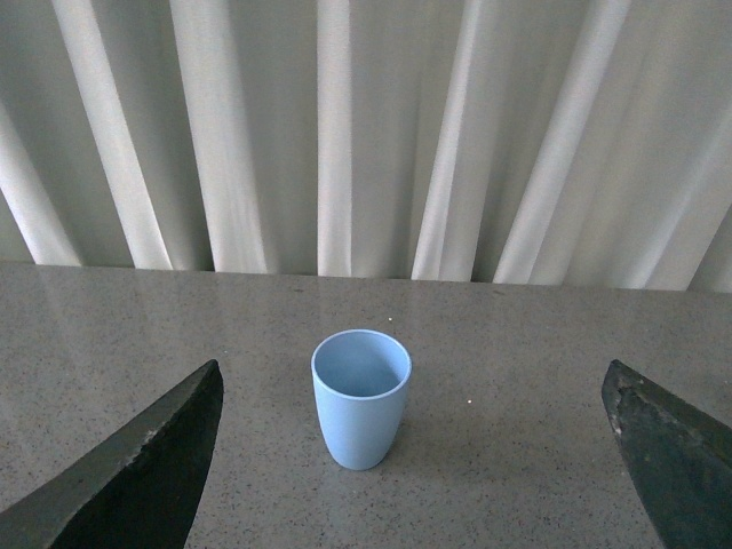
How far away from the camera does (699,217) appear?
1.901 ft

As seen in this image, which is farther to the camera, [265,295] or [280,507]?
[265,295]

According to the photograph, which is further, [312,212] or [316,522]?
[312,212]

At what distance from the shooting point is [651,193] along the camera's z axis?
0.595 m

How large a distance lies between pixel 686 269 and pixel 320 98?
0.548 metres

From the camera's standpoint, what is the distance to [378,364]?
1.304 ft

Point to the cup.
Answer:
[360, 395]

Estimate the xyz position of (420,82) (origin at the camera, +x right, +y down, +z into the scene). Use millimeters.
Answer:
(65, -234, 537)

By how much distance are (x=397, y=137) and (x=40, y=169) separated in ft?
1.538

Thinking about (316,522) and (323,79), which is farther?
(323,79)

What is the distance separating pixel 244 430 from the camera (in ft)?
1.392

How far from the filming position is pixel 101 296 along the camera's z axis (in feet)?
1.982

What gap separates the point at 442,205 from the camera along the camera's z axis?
1.897ft

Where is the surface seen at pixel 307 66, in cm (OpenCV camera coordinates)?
(-6.7, -24.7, 52.5)

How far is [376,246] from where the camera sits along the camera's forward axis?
2.095ft

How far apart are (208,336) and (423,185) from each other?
0.330m

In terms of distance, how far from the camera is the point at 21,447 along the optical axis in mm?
401

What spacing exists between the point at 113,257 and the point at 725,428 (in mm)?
763
